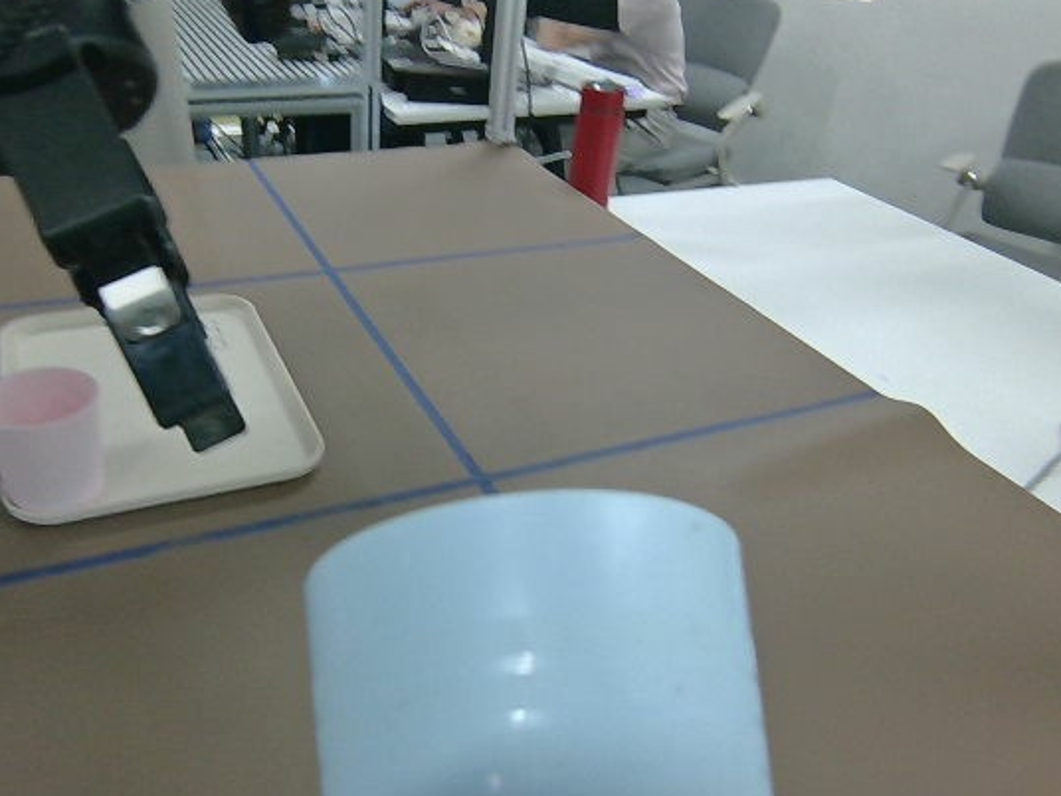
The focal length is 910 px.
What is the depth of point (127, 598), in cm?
50.6
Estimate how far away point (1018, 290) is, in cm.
111.0
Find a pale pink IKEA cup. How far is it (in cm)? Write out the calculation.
Location: (34, 414)
Edges: (31, 368), (43, 510)
Apparent size = sqrt((43 - 31)^2 + (510 - 368)^2) = 143 px
Actual size ≈ 8.6 cm
Depth = focal length * actual size / apparent size = 910 * 8.6 / 143 = 54.7 cm
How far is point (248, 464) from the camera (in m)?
0.594
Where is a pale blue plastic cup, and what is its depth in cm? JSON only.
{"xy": [541, 715], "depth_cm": 12.2}
